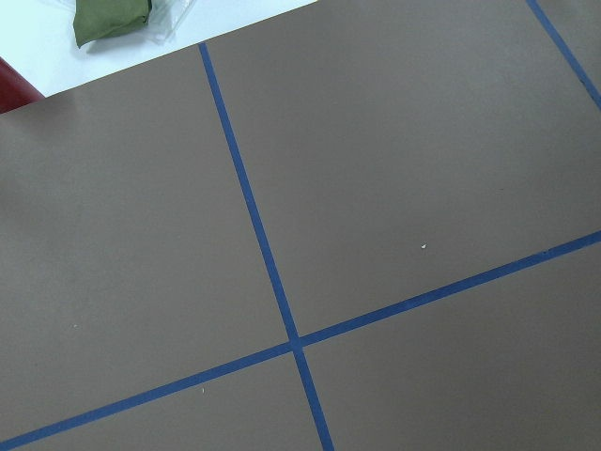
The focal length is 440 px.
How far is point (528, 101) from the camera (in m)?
0.488
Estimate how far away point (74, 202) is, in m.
0.511
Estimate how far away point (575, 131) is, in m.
0.471
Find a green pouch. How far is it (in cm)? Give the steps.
Position in the image: (113, 18)
Edge pixels: (72, 23), (147, 23)
Size in pixels = 147 - 72 = 75 px
Physical size ~ 12.2 cm
Depth = focal length * physical size / size in pixels = 440 * 12.2 / 75 = 71.6 cm
